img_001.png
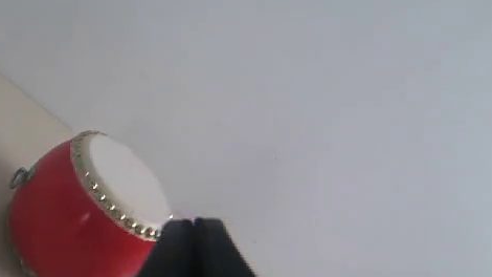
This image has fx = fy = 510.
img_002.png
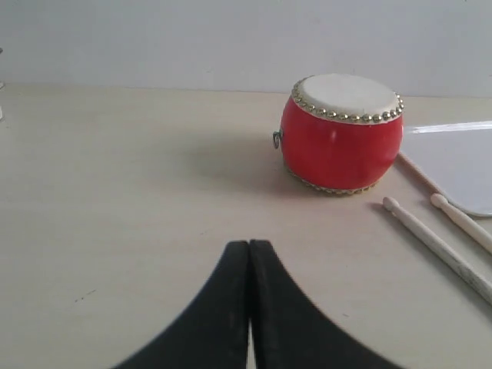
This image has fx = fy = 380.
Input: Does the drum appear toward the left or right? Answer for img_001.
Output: left
